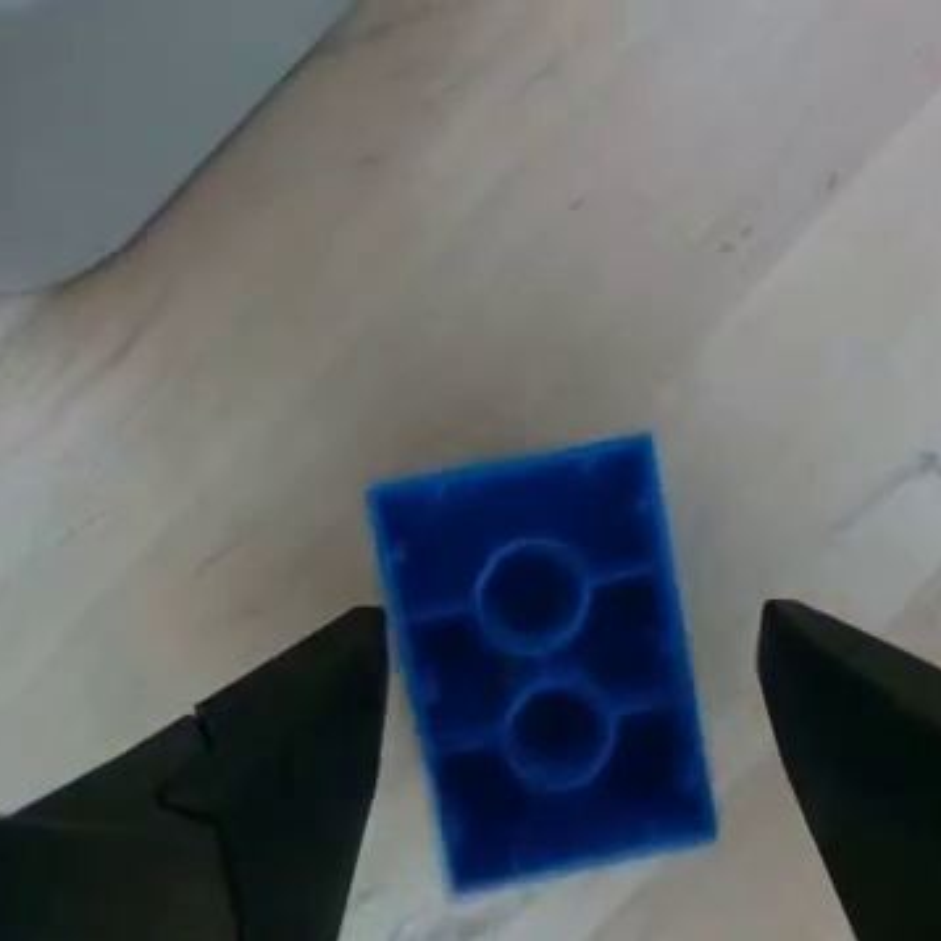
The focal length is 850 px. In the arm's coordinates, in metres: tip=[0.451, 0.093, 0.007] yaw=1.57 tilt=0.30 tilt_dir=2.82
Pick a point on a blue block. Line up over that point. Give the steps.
Blue block: pixel (521, 540)
Spot straight below the gripper: (569, 630)
Error right in the image: about -0.007 m
Error up in the image: about 0.014 m
Image right, in the arm's axes = (cos(yaw), sin(yaw)) = (cos(1.57), sin(1.57)) = (0.001, 1.000)
Image up, in the arm's axes = (-sin(yaw), cos(yaw)) = (-1.000, 0.001)
Move = error right * image right + error up * image up = -0.007 * (0.001, 1.000) + 0.014 * (-1.000, 0.001) = (-0.014, -0.007) m
Goal = tip + move = (0.451, 0.093) + (-0.014, -0.007) = (0.437, 0.086) m
Length of the move = sqrt((-0.014)^2 + (-0.007)^2) = 0.016 m
Lined up before the move (within 0.02 m)? 0.016 < 0.02, so yes
